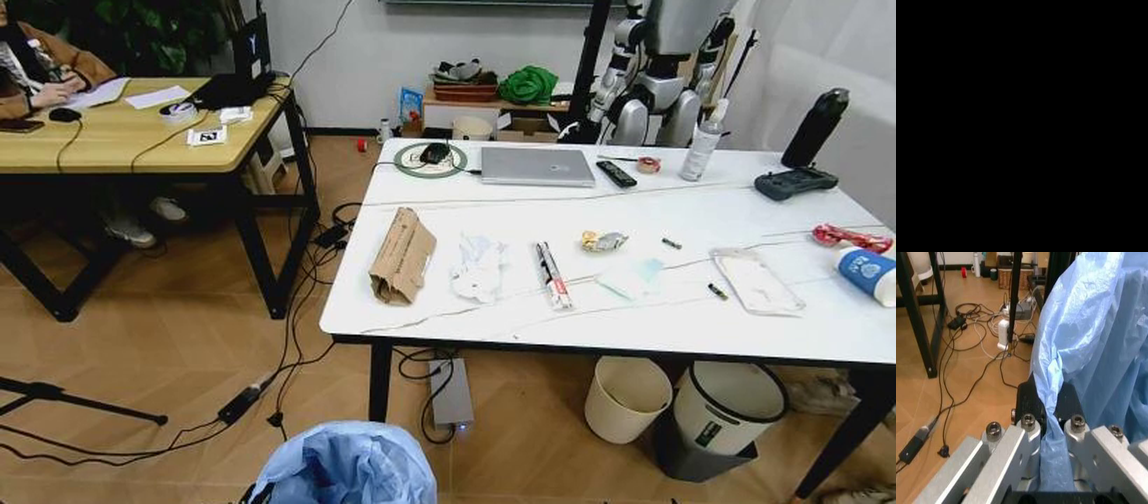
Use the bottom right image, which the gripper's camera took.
How far is it from point (977, 430) over to point (901, 277)?
[A] 0.66 metres [B] 0.38 metres
=> A
Please compare point (960, 351) and the blue bag near (1109, 351) and say which is nearer to the camera.
[A] point (960, 351) [B] the blue bag near (1109, 351)
=> B
What's the camera's distance to point (901, 277)?
[A] 0.83 metres [B] 1.24 metres [C] 0.55 metres
=> A
please estimate depth for point (901, 291)
[A] 1.74 metres [B] 0.85 metres
=> B
Judging from the image, how far is point (939, 309) from the blue bag near (1109, 351)?
[A] 0.96 metres [B] 1.68 metres
=> B
